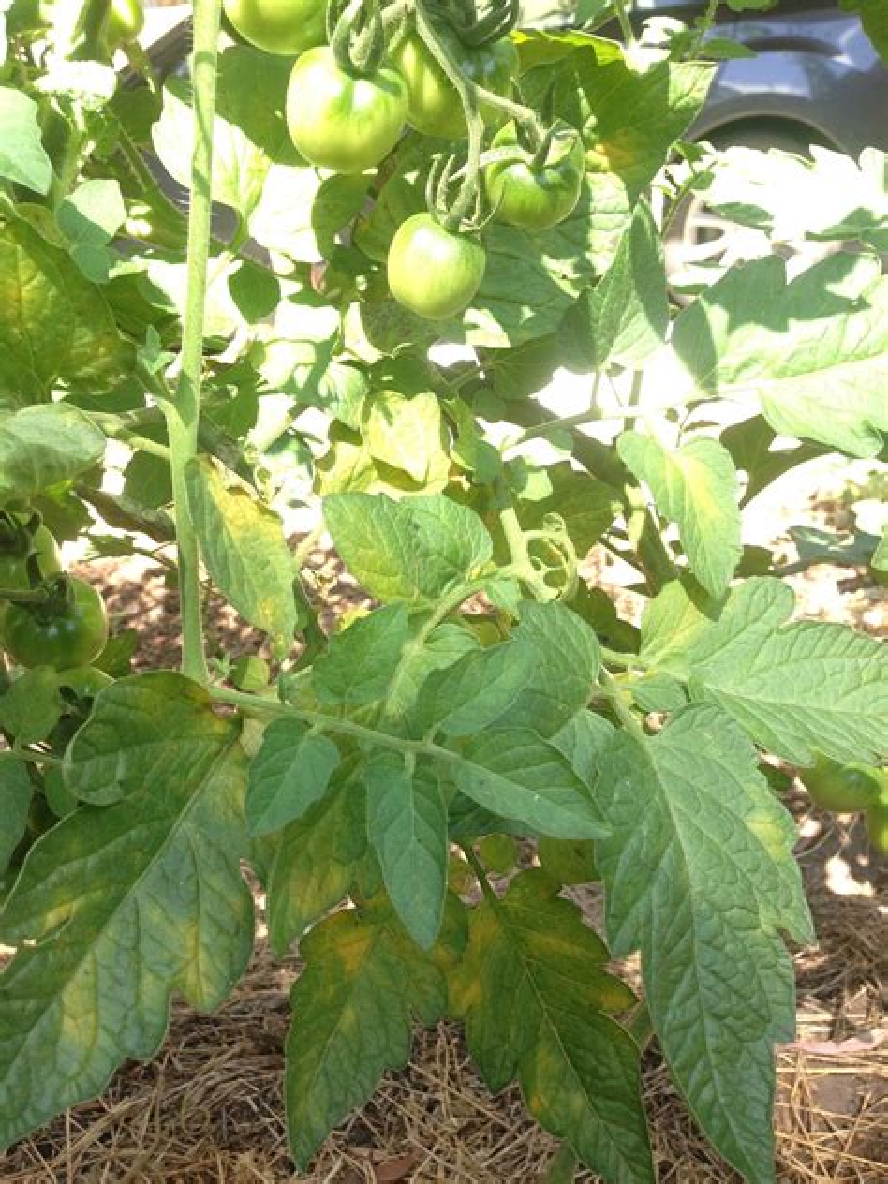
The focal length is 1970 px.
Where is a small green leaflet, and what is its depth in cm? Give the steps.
Position in the image: (705, 915)
Edge pixels: (675, 716), (750, 1177)
Span in the image = sqrt((750 - 675)^2 + (1177 - 716)^2) = 467 px
Real span: about 14.8 cm
Distance = focal length * real span / span in the image = 1970 * 14.8 / 467 = 62.4 cm
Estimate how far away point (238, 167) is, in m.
0.695
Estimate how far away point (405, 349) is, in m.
0.738
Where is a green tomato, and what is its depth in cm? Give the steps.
Position in the image: (443, 92)
Edge pixels: (409, 90), (516, 72)
Span in the image = sqrt((516 - 409)^2 + (90 - 72)^2) = 109 px
Real span: about 3.4 cm
Distance = focal length * real span / span in the image = 1970 * 3.4 / 109 = 61.4 cm
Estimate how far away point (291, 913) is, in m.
0.618
